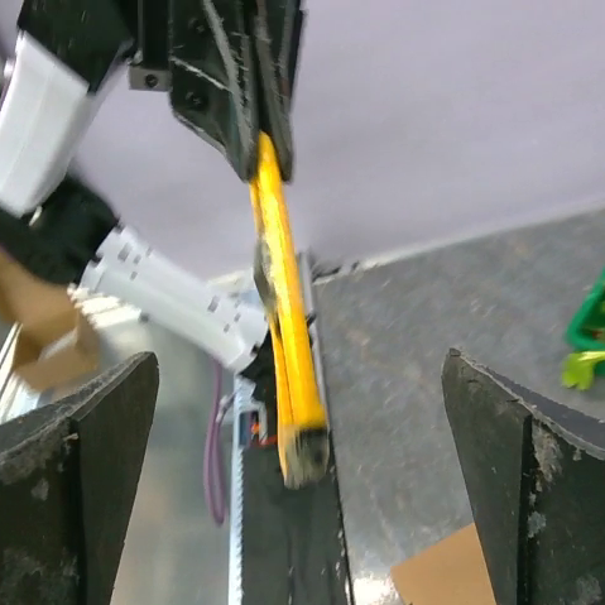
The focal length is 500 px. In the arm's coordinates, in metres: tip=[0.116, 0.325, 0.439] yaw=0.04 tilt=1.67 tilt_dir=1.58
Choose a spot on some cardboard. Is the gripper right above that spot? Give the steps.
Cardboard: at (449, 575)
Spot straight below the gripper: (306, 380)
Offset right in the image ≈ 0.038 m
Offset up in the image ≈ 0.044 m (measured parallel to the ground, though from here the point appears below the landing spot)
Image right, in the arm's axes = (cos(yaw), sin(yaw)) = (cos(0.04), sin(0.04)) = (0.999, 0.040)
Image up, in the arm's axes = (-sin(yaw), cos(yaw)) = (-0.040, 0.999)
Move = offset right × image right + offset up × image up = 0.038 × (0.999, 0.040) + 0.044 × (-0.040, 0.999) = (0.036, 0.045) m
Goal = tip + move = (0.116, 0.325) + (0.036, 0.045) = (0.152, 0.370) m
Distance to move = √(0.036² + 0.045²) = 0.058 m
Lined up (within 0.02 m)? 0.058 ≥ 0.02, so no
